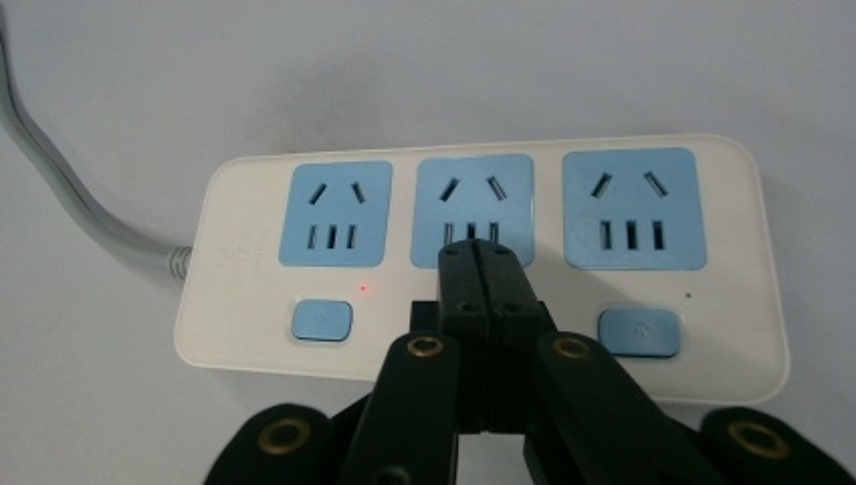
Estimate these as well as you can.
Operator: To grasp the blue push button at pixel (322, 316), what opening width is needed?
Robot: 1.1cm
